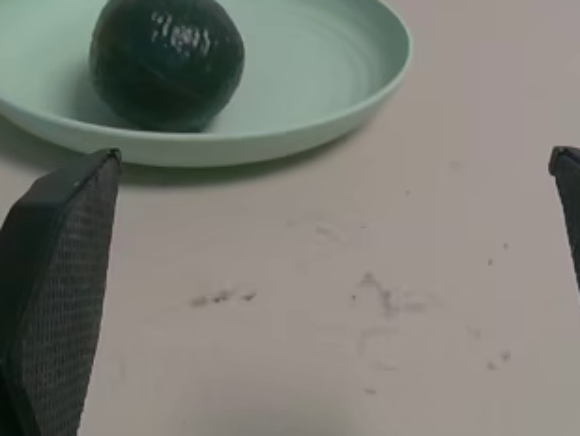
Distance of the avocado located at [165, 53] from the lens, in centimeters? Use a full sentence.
The camera is separated from the avocado located at [165, 53] by 23.9 cm.

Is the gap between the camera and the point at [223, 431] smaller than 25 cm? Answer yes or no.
Yes

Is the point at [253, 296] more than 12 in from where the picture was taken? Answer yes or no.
No

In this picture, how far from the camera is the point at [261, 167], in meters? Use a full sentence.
The point at [261, 167] appears at a camera distance of 0.266 m.

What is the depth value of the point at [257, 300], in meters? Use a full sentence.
In this image, the depth of the point at [257, 300] is roughly 0.214 m.

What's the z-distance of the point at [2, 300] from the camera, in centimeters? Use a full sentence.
The point at [2, 300] has a depth from the camera of 8.7 cm.

